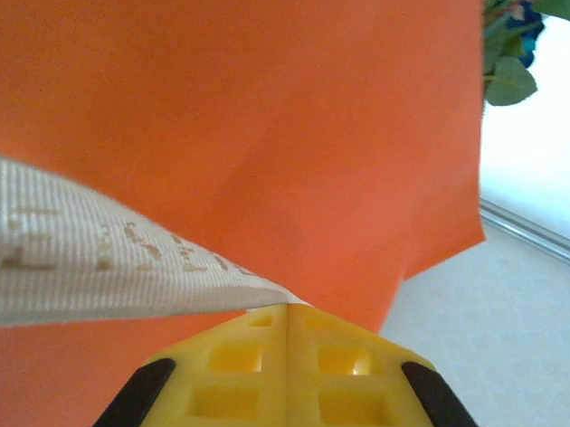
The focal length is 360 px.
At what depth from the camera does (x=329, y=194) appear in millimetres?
169

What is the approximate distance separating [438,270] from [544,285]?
193mm

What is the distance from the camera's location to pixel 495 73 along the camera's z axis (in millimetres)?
239

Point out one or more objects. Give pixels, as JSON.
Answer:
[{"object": "ribbon", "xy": [87, 251]}, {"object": "orange paper", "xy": [313, 133]}]

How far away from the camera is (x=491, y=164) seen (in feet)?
2.154

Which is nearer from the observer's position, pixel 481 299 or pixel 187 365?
pixel 187 365

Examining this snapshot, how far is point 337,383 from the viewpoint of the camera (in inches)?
2.32

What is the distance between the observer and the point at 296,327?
3.03 inches

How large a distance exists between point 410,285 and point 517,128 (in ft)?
1.182

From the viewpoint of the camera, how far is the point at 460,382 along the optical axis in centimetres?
65.4

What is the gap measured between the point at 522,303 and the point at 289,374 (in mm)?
786

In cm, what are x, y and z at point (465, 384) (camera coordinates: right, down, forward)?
(33.4, 31.8, 65.1)

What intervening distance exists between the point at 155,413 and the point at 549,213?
80.0cm

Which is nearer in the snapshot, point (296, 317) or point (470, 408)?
point (296, 317)

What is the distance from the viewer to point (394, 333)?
2.350ft

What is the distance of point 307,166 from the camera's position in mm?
156

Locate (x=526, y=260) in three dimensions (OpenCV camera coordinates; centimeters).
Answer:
(48.9, 9.6, 71.1)

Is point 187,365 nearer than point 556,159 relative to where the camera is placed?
Yes
